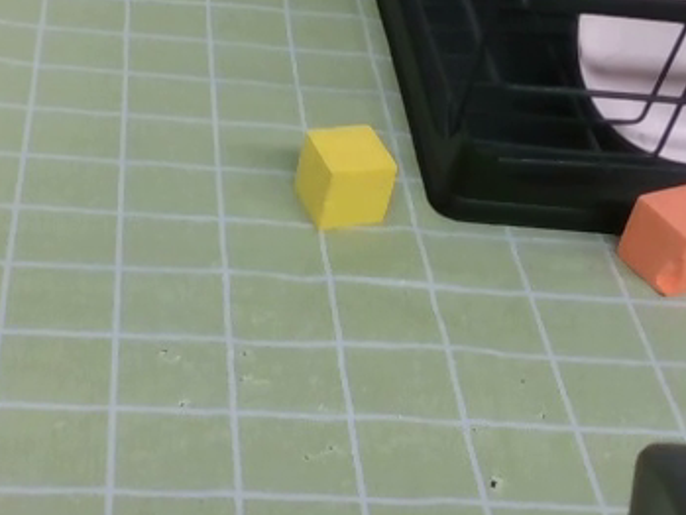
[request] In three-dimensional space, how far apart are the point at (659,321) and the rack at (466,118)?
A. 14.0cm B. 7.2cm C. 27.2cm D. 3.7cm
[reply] A. 14.0cm
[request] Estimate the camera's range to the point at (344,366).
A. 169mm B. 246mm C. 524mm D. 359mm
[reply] C. 524mm
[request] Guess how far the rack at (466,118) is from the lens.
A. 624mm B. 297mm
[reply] A. 624mm
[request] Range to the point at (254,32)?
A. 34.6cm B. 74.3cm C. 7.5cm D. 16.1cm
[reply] B. 74.3cm
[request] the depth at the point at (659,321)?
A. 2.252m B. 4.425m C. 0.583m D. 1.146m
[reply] C. 0.583m
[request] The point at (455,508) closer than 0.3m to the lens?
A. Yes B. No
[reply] B. No
